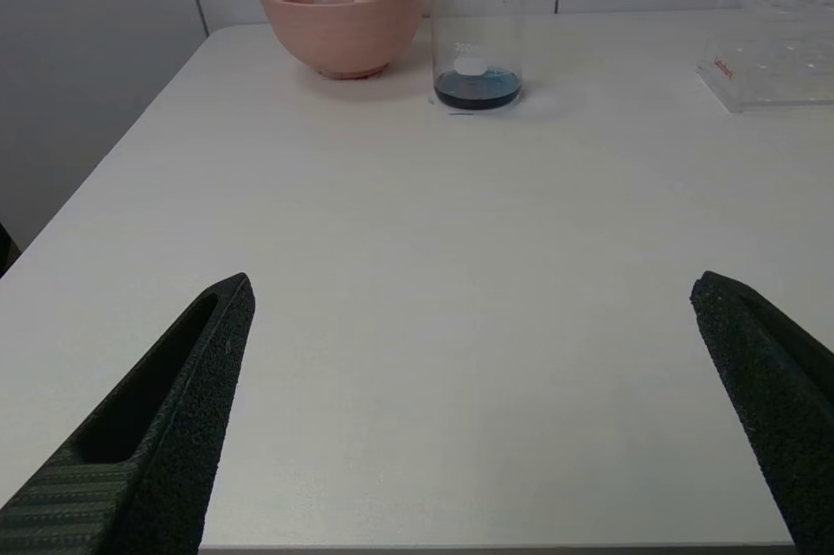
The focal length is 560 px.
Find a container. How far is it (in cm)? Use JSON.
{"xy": [475, 40], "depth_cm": 44.6}
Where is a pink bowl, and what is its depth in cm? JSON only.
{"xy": [344, 35], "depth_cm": 45.7}
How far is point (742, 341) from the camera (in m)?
0.103
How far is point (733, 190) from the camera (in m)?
0.357
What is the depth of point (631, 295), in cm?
29.4
